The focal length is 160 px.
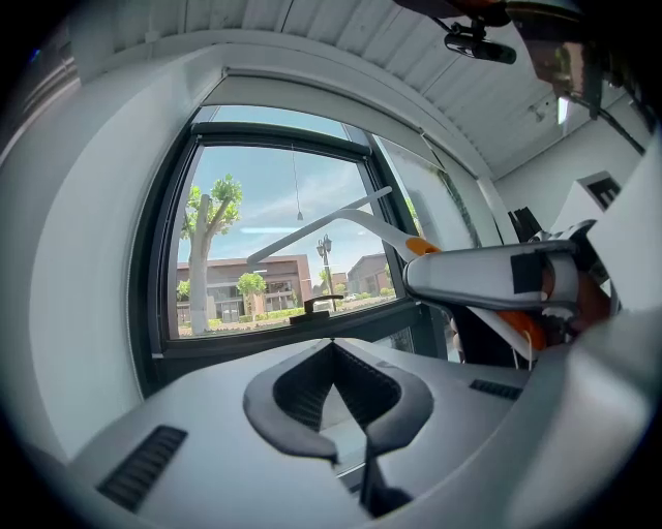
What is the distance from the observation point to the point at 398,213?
0.63m

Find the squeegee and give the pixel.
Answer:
(372, 222)

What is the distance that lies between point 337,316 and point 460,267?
1.366ft

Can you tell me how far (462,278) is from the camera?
0.07 metres

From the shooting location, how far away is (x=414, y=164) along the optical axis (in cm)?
149.9

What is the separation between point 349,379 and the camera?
0.272 ft

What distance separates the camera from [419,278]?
0.09 metres

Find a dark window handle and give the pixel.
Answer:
(309,318)

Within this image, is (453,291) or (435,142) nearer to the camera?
(453,291)

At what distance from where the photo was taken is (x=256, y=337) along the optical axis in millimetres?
348

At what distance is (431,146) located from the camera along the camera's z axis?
1.27 m

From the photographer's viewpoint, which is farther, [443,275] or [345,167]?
[345,167]

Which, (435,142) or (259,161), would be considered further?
(435,142)

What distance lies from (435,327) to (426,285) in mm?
666

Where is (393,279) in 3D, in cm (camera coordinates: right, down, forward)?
(26.5, 7.0, 62.4)

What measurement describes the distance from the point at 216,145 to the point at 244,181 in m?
0.21

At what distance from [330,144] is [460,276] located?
31.10 inches

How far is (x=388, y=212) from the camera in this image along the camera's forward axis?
0.64m

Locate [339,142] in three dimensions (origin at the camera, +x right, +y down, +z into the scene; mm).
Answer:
(45, -586, 642)
